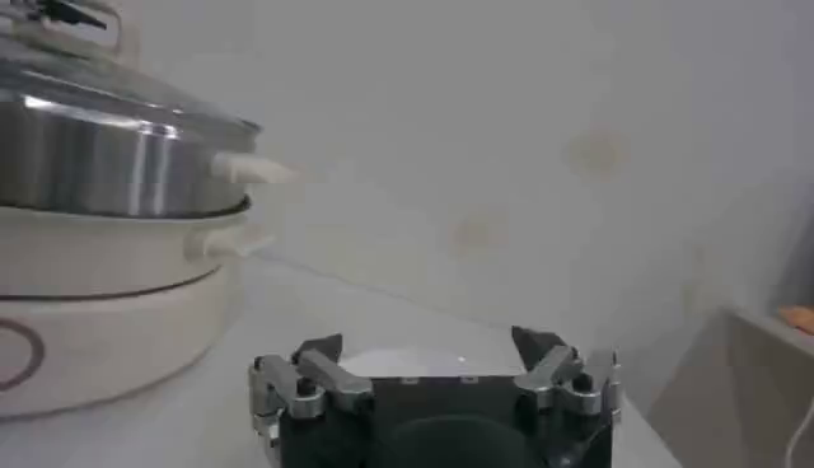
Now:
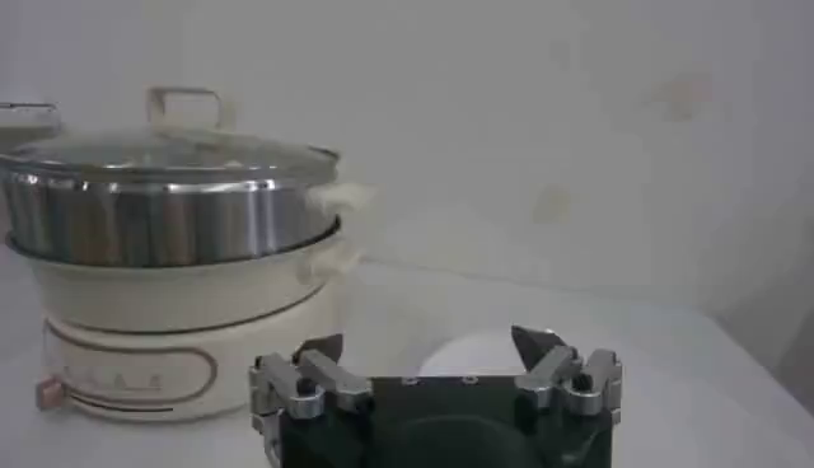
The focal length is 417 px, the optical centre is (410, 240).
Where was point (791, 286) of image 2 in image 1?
[665, 343]
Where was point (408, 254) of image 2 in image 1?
[318, 261]
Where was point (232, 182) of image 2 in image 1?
[119, 116]
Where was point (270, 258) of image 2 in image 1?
[153, 222]
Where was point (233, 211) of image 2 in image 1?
[113, 153]
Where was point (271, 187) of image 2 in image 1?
[171, 136]
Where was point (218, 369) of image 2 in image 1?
[45, 352]
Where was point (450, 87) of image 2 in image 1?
[392, 96]
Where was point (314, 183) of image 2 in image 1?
[226, 148]
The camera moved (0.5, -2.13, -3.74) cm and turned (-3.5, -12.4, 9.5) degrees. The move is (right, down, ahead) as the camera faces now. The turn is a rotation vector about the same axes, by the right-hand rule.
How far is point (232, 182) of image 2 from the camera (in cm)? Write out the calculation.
Same point in image 1: (119, 116)
Lens distortion: small
Corrected for the turn = (119, 116) rotated by (3.5, 12.4, -9.5) degrees = (218, 142)
Parallax in y = 142 − 182 = -40 px
Pixels from centre = 142 − 240 = -98 px
Depth = (focal length × move down − pixels from centre × move ahead) / parallax = (417 × (-2.13) − (-98) × (-3.74)) / (-40) = (-888.21 − 366.52) / (-40) = -1254.73 / (-40) = 31.4 cm
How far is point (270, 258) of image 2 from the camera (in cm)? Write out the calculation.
Same point in image 1: (153, 222)
Lens distortion: small
Corrected for the turn = (153, 222) rotated by (3.5, 12.4, -9.5) degrees = (262, 231)
Parallax in y = 231 − 258 = -27 px
Pixels from centre = 231 − 240 = -9 px
Depth = (focal length × move down − pixels from centre × move ahead) / parallax = (417 × (-2.13) − (-9) × (-3.74)) / (-27) = (-888.21 − 33.66) / (-27) = -921.87 / (-27) = 34.1 cm
